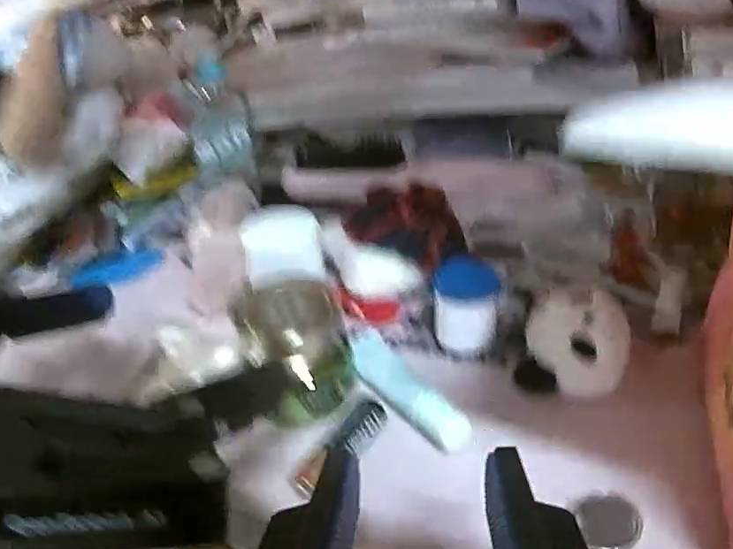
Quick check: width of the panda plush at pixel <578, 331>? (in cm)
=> About 4.6cm, judging by the image.
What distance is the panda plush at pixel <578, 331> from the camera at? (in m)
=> About 0.224m.
